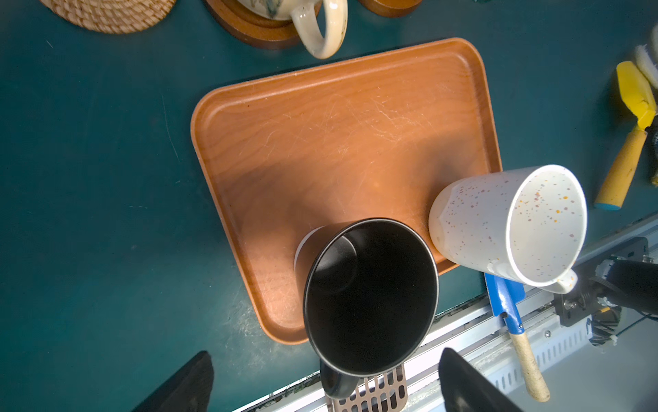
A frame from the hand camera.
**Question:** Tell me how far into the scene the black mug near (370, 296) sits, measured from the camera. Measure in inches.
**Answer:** 7.7 in

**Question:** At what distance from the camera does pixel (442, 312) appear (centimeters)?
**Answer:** 27.7 cm

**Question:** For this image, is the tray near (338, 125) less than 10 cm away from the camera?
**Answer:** No

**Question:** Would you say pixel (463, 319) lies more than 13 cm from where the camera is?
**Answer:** Yes

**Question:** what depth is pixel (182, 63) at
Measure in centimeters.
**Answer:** 18.9 cm

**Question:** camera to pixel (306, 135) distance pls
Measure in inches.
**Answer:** 8.6 in

